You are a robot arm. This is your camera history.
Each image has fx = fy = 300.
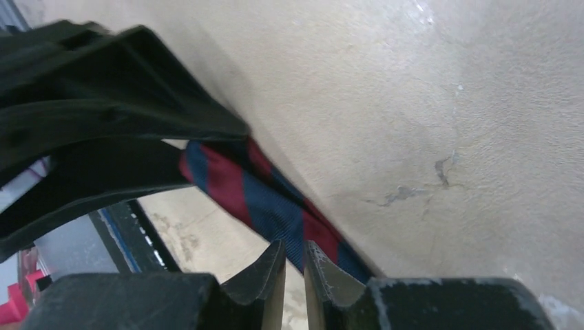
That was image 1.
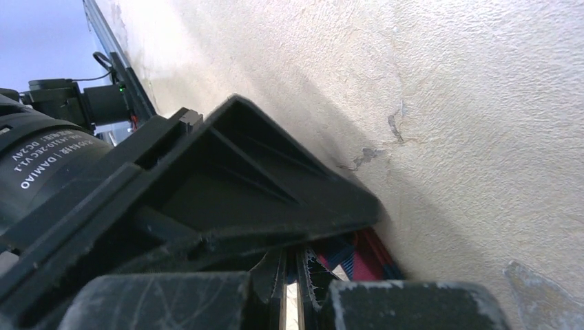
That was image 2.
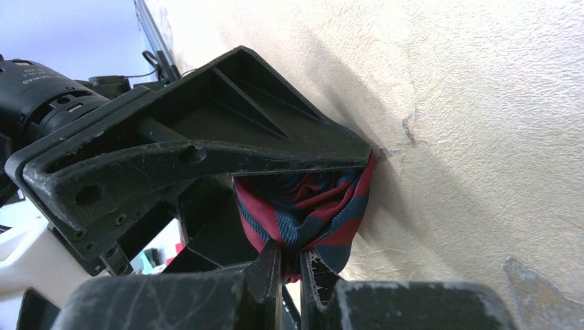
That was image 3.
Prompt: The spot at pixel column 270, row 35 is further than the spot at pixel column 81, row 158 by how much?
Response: ~4.6in.

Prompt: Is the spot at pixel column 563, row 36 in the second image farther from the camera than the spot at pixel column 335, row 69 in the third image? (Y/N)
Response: N.

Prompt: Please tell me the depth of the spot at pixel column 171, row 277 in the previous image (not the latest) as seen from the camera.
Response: ~1.3in.

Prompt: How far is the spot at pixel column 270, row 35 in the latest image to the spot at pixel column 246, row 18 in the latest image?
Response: ~1.7in.

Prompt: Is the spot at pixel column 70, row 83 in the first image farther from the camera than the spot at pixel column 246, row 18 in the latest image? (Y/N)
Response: N.

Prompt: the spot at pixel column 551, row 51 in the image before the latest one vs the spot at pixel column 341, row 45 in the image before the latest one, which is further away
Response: The spot at pixel column 341, row 45 in the image before the latest one.

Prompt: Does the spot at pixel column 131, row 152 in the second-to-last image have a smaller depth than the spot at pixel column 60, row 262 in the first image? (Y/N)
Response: Y.

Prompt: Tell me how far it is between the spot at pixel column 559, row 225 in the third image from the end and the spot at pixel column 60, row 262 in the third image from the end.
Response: ~29.4in.

